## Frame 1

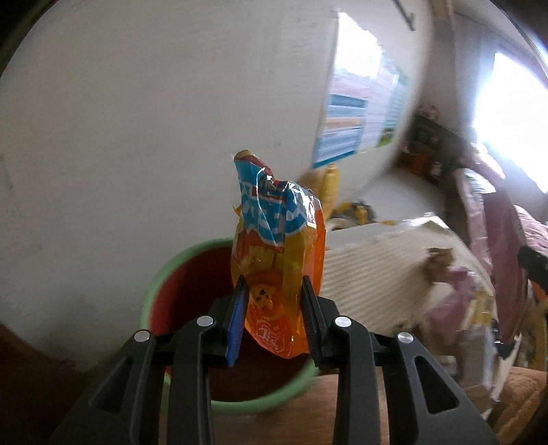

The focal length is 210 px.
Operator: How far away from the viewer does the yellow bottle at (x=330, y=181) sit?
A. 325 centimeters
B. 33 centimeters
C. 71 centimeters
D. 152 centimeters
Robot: C
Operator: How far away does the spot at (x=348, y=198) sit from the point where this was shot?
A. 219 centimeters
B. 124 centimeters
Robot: B
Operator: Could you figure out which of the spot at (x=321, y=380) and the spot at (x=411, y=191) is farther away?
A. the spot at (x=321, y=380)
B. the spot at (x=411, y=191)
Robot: B
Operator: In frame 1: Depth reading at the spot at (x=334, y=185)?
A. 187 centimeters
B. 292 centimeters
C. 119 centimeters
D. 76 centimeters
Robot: D
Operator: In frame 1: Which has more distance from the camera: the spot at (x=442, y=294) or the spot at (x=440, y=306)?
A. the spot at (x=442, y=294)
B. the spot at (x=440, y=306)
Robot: A
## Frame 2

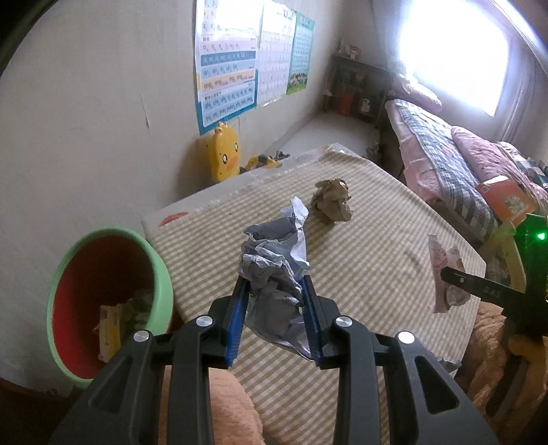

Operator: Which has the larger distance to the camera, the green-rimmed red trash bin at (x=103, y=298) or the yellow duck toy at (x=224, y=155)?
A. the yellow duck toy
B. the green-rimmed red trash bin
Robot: A
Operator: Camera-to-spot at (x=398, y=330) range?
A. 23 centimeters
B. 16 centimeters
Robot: A
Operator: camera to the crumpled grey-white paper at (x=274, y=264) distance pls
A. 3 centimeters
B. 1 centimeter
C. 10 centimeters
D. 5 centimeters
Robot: C
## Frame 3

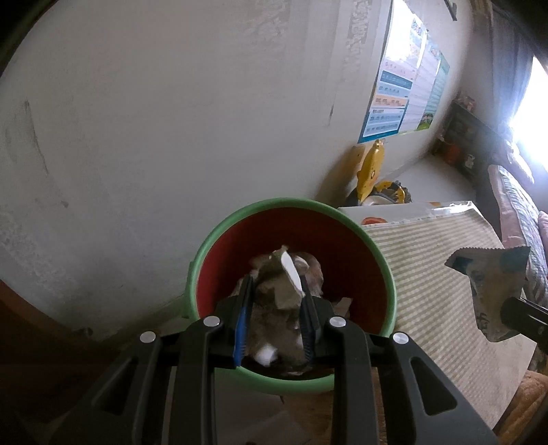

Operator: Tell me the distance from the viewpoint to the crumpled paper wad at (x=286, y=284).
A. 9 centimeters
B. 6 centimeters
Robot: A
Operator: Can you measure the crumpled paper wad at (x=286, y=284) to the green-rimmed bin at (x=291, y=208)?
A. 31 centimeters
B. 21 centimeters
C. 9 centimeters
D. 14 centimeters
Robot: B
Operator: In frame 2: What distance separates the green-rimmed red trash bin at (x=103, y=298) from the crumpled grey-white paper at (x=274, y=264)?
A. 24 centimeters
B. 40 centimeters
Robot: B
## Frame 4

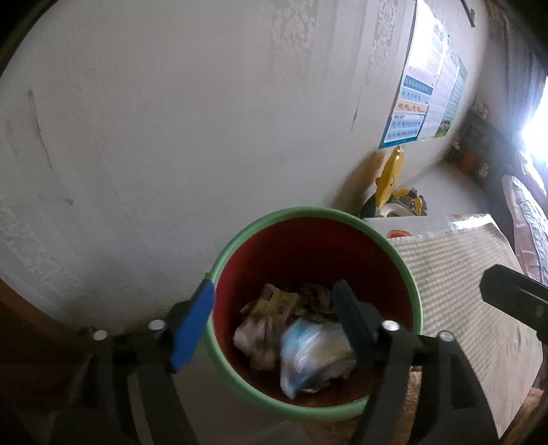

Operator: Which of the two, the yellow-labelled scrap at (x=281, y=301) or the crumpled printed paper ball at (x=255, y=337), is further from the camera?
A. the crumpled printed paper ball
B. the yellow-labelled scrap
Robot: B
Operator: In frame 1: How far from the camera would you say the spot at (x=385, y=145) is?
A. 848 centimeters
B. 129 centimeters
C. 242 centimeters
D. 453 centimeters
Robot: B
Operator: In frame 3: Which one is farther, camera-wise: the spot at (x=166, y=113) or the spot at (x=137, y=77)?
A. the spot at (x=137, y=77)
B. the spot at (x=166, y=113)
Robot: B
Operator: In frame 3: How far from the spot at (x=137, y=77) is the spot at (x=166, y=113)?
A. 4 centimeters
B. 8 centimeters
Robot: B
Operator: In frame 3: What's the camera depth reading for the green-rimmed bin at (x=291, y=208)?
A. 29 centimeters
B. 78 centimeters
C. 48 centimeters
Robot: A
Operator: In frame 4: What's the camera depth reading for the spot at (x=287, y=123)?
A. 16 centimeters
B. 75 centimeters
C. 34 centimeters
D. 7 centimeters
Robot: C
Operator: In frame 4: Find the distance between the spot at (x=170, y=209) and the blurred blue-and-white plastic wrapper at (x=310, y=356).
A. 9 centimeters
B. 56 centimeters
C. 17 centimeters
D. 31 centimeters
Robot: D
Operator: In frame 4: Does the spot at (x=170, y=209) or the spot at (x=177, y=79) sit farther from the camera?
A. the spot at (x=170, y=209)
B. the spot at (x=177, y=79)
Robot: A
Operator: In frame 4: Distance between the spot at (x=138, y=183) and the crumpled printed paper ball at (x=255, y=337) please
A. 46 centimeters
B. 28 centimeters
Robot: B
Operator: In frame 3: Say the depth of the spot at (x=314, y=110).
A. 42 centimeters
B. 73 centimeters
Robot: A
